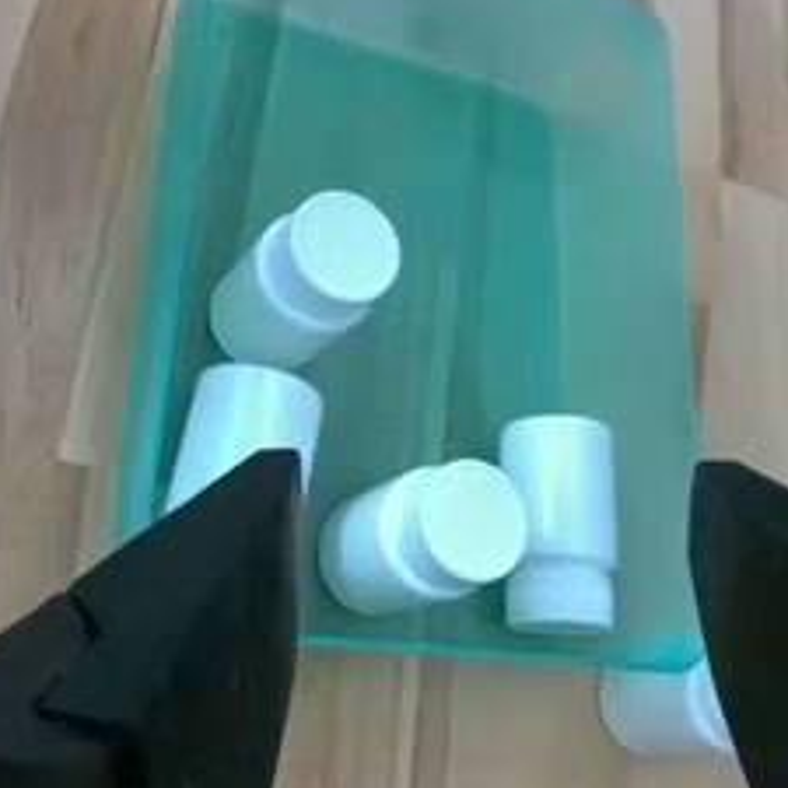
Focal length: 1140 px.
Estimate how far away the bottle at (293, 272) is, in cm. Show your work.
Real size ≈ 3.8 cm
Edges: (259, 238), (348, 327)
Size in the image = √((348 − 259)² + (327 − 238)²) = 126 px
Depth = focal length × real size / size in the image = 1140 × 3.8 / 126 = 34.4 cm
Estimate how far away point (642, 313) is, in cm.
43.3
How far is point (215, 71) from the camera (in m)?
0.423
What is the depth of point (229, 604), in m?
0.078
